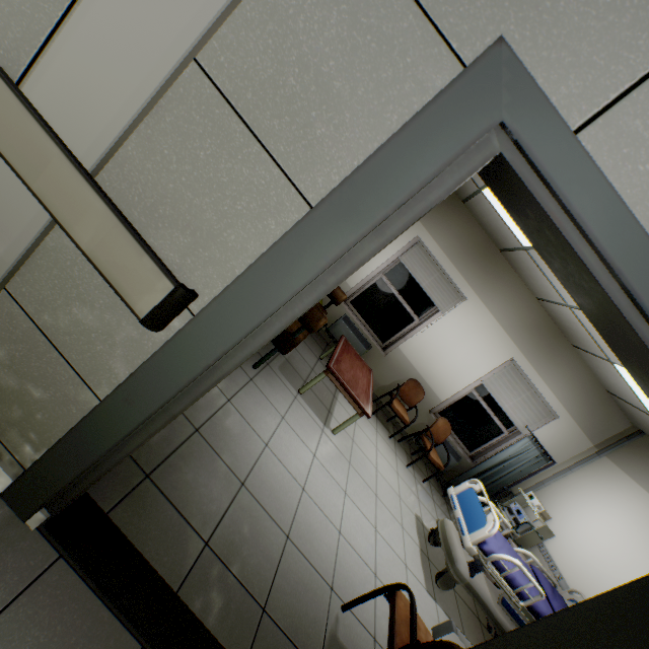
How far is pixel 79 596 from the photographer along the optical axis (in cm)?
127

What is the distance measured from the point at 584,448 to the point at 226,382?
6438 millimetres

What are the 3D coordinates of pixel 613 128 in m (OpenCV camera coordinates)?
(0.67, -0.45, 0.75)

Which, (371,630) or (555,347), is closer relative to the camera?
(371,630)

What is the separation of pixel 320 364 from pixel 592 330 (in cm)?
375

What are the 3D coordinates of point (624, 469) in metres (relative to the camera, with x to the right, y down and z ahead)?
(4.67, 2.25, 5.06)

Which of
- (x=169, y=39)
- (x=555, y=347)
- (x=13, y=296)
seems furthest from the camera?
(x=555, y=347)

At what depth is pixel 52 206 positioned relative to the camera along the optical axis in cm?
96

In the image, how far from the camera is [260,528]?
7.11 feet

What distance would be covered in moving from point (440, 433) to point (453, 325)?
192cm

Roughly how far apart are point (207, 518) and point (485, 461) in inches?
211

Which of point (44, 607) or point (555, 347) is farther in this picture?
point (555, 347)

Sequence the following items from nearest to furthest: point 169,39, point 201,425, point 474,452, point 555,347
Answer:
point 169,39, point 201,425, point 555,347, point 474,452

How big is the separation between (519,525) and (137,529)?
18.4ft

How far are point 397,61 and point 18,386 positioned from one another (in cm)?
160

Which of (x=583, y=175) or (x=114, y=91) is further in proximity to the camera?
(x=114, y=91)

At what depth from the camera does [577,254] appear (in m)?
0.81

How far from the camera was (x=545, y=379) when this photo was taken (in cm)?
566

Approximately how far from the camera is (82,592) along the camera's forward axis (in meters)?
1.28

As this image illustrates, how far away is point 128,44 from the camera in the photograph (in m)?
0.86

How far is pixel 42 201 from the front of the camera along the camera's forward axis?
0.96 meters

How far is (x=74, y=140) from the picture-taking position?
0.94 metres

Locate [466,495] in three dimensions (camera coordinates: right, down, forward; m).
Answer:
(1.71, 2.05, 3.89)
